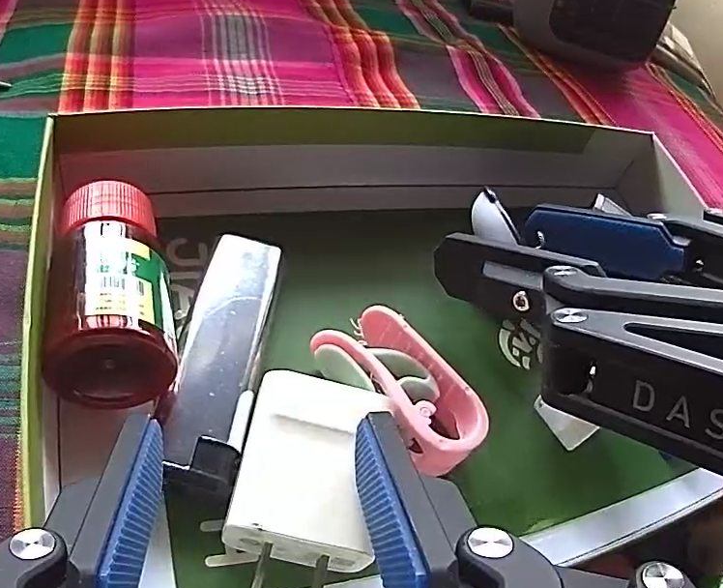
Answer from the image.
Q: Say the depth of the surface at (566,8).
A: 33.0 cm
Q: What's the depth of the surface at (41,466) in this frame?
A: 10.2 cm
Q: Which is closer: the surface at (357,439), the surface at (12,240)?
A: the surface at (357,439)
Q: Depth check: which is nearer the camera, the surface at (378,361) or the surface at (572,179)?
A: the surface at (378,361)
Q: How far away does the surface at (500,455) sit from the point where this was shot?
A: 16.3 cm
